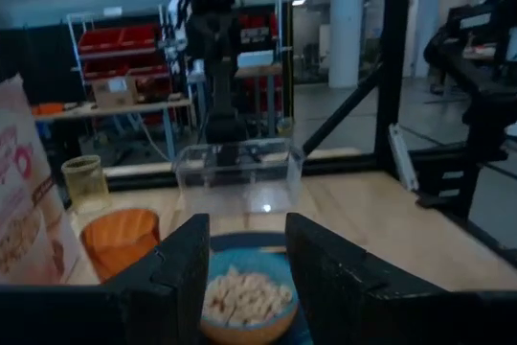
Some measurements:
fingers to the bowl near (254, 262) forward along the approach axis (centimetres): 22.5
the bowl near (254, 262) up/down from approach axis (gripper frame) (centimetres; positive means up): -17.5
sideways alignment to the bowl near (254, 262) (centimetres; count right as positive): +2.5
